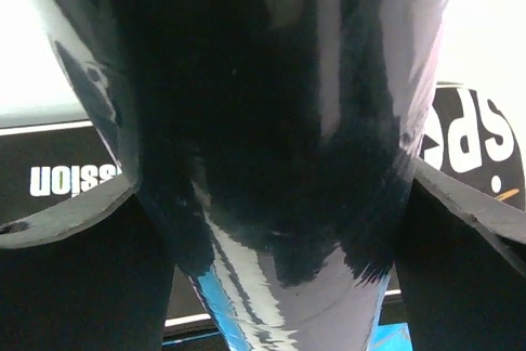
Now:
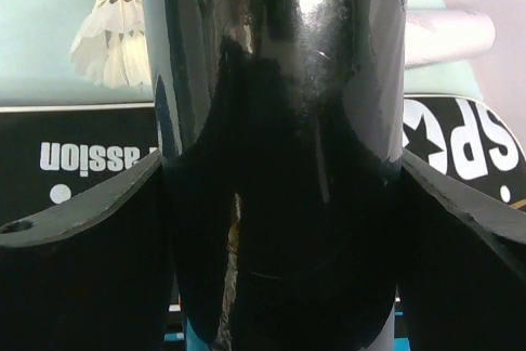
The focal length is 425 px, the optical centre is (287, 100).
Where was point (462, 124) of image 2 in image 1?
[461, 115]
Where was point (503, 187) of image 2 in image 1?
[495, 178]
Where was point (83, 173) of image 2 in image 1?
[75, 195]
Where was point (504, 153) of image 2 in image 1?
[500, 143]
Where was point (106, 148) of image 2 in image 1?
[98, 168]
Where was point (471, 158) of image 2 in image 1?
[466, 151]
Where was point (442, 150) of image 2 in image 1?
[438, 144]
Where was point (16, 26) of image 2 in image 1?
[0, 36]
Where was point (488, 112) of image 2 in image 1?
[489, 101]
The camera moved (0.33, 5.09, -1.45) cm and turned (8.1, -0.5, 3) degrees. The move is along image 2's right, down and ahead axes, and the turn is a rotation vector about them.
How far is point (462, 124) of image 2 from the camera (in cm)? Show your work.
In image 1: (461, 115)
Lens distortion: small
Corrected for the turn = (461, 115) rotated by (-8.1, 0.5, -3) degrees = (470, 167)
Disparity in y = 167 - 124 = 43 px
Pixels from centre = 167 - 100 = 67 px
Depth = (focal length · move down - pixels from centre · move ahead) / disparity = (425 · 5.09 - 67 · (-1.45)) / 43 = (2163.25 - (-97.15)) / 43 = 2260.4 / 43 = 52.6 cm
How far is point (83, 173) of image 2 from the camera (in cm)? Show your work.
In image 1: (75, 195)
Lens distortion: small
Corrected for the turn = (75, 195) rotated by (-8.1, 0.5, -3) degrees = (77, 272)
Disparity in y = 272 - 173 = 99 px
Pixels from centre = 272 - 100 = 172 px
Depth = (focal length · move down - pixels from centre · move ahead) / disparity = (425 · 5.09 - 172 · (-1.45)) / 99 = (2163.25 - (-249.4)) / 99 = 2412.65 / 99 = 24.4 cm
